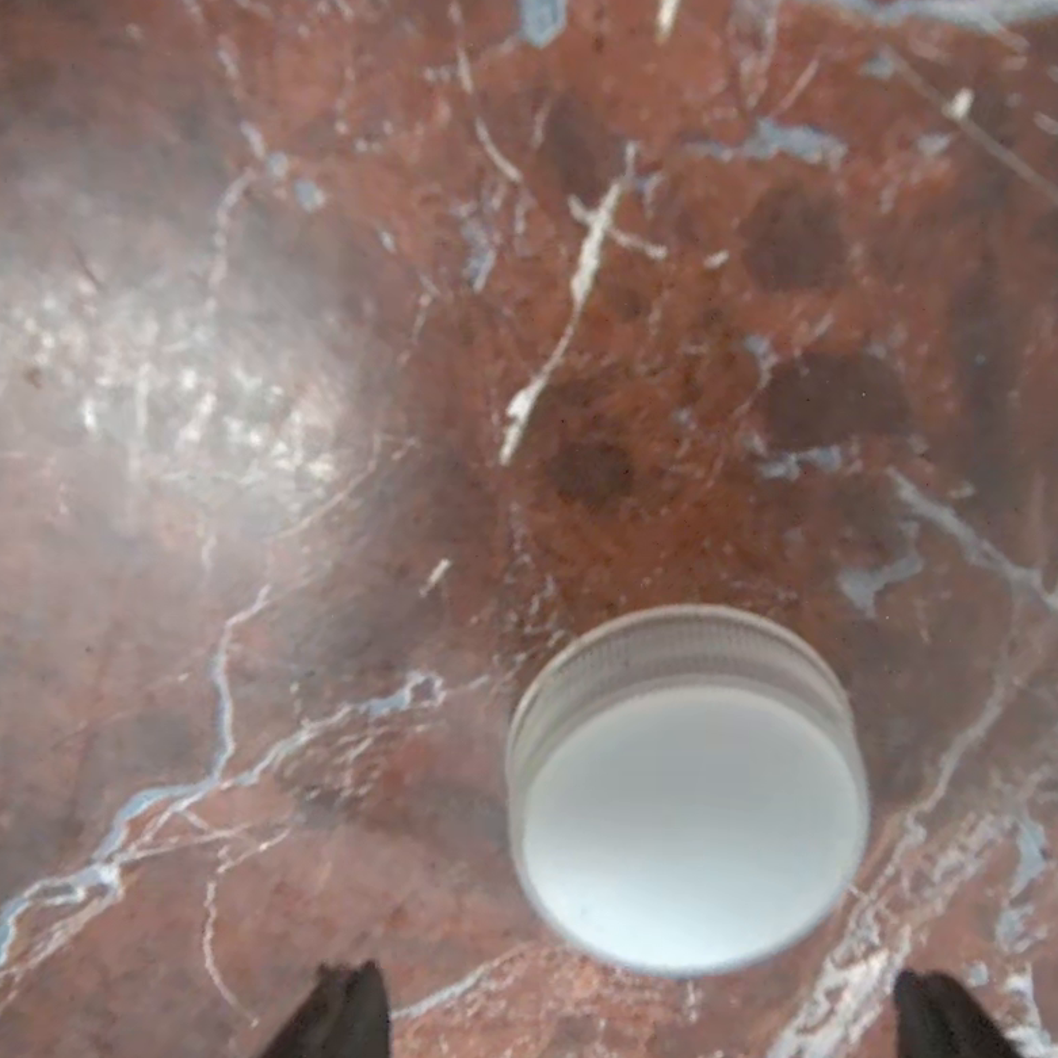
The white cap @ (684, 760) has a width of 3.8 cm.
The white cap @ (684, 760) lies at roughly 9.7 cm from the camera.
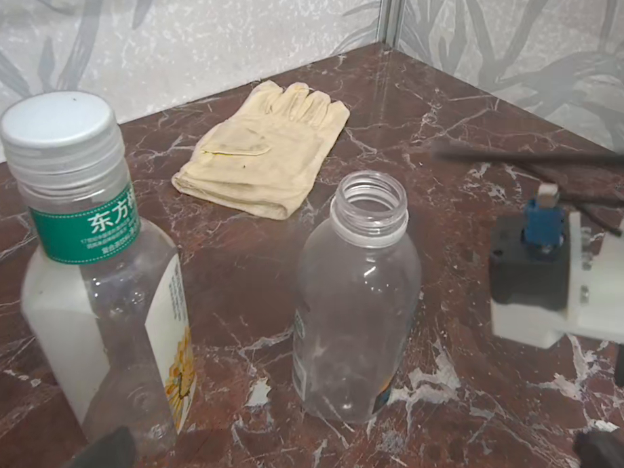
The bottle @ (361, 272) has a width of 6.5 cm.
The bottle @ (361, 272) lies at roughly 23.5 cm from the camera.
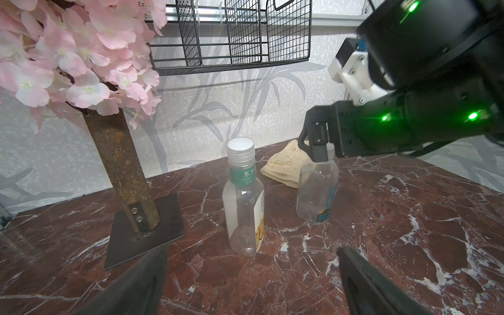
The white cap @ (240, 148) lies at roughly 24.3 cm from the camera.
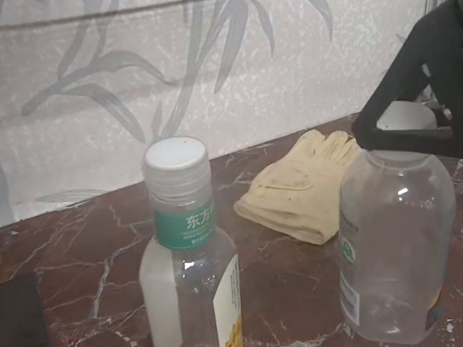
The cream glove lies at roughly 55.9 cm from the camera.
